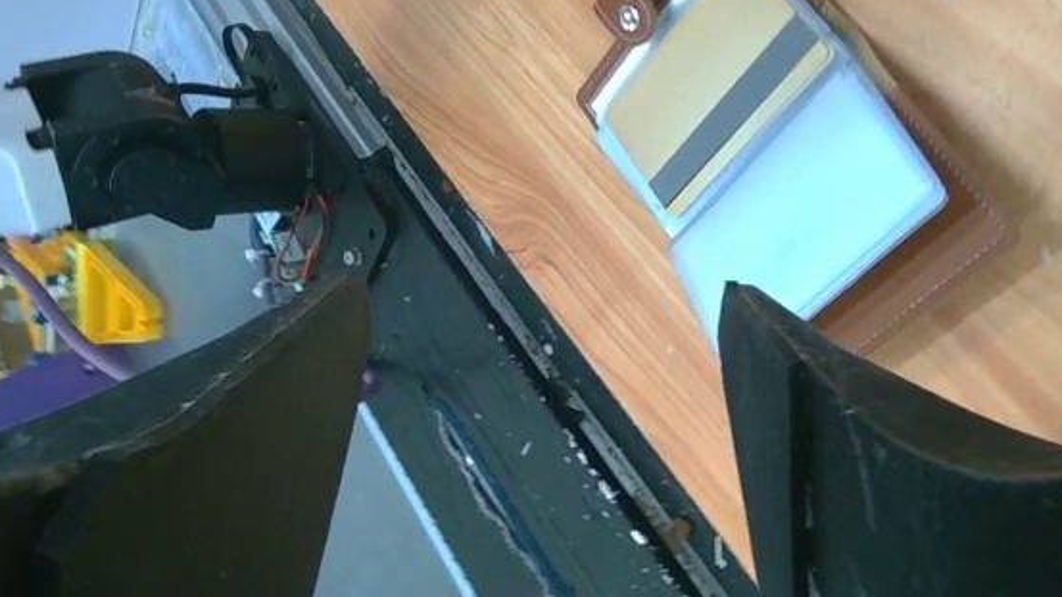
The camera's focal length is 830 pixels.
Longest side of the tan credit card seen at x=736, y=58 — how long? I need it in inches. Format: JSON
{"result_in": 3.3}
